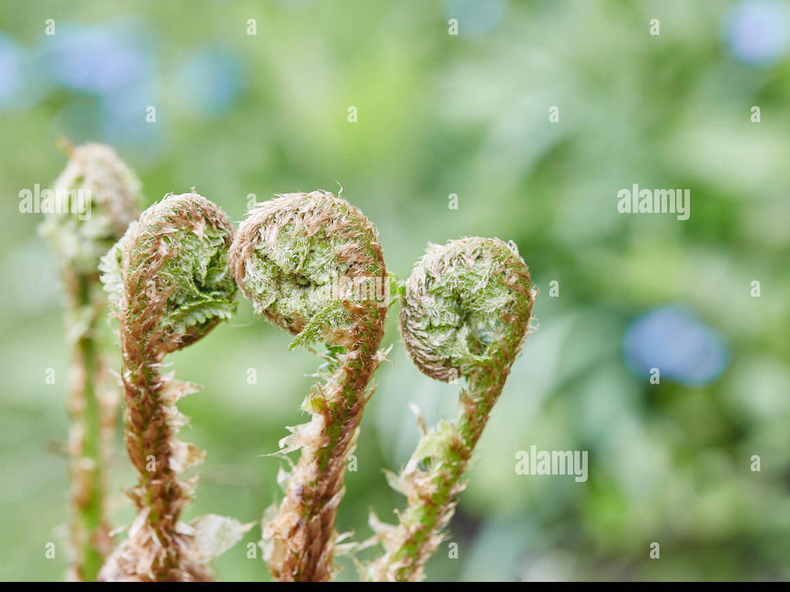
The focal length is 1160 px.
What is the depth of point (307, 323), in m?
0.268
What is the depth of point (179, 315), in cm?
27.3
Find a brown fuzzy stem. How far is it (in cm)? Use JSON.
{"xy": [327, 307], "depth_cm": 26.4}
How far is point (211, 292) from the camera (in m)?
0.280
